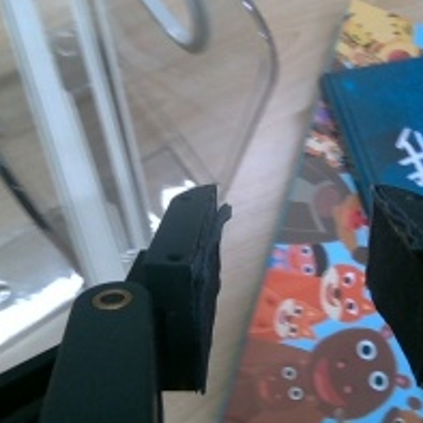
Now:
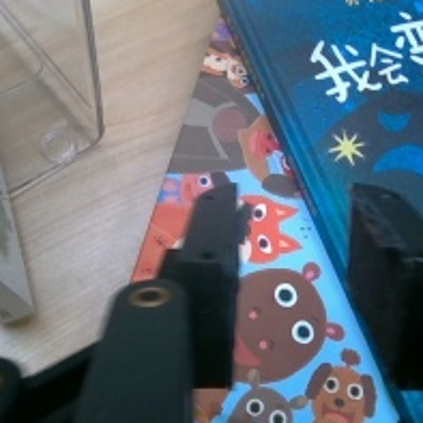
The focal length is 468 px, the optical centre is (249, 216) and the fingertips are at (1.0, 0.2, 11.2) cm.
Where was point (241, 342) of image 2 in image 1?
[329, 386]
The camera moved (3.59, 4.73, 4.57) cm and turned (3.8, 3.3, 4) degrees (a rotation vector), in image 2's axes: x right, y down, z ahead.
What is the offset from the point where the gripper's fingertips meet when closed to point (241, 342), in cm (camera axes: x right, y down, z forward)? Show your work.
In image 1: (329, 386)
Lens distortion: small
Without the rotation = (329, 386) rotated by (-3.8, -3.3, -4) degrees = (316, 415)
Shift in x = 316 - 241 = 75 px
Pixels from centre = 316 - 249 = 67 px
Depth = (focal length * move right - pixels from centre * move ahead) / shift = (468 * 3.59 - 67 * 4.57) / 75 = (1680.12 - 306.19) / 75 = 1373.93 / 75 = 18.3 cm
Right of the camera = (x - centre x) * depth / focal length = (241 - 249) * 18.3 / 468 = -0.3 cm
Down from the camera = (y - centre y) * depth / focal length = (342 - 216) * 18.3 / 468 = 4.9 cm
Offset = (right, down, depth) - fingertips = (-0.3, 4.9, 18.3) - (1.0, 0.2, 11.2) = (-1.3, 4.7, 7.1) cm
Is that point where the fingertips would close? no
